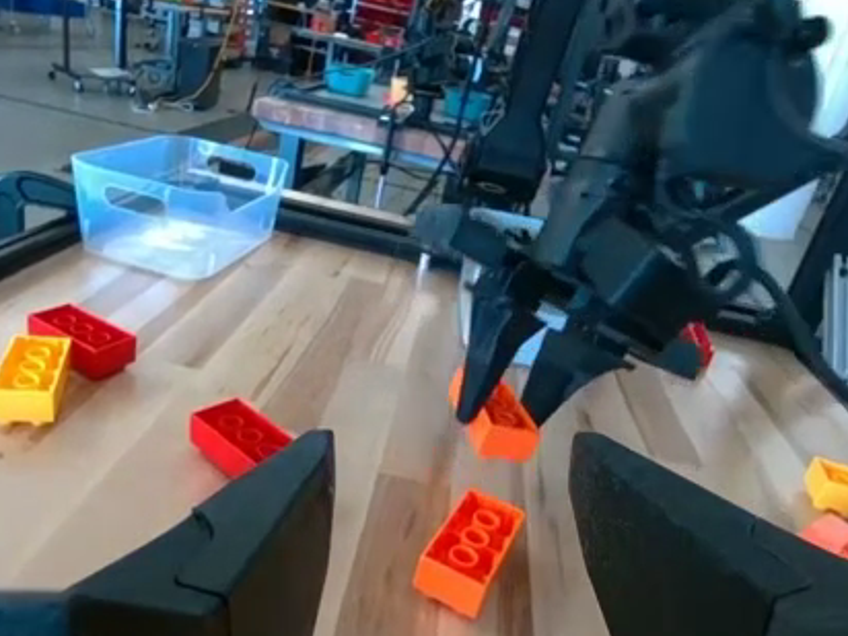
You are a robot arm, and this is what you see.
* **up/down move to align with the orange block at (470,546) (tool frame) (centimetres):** 14.1 down
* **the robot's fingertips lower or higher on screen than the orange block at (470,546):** higher
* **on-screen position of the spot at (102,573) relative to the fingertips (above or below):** below
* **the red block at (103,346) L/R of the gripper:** left
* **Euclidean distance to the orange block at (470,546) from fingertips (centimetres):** 22.2
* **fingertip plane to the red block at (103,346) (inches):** 11.7
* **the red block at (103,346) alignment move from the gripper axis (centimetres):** 20.0 left, then 8.6 down
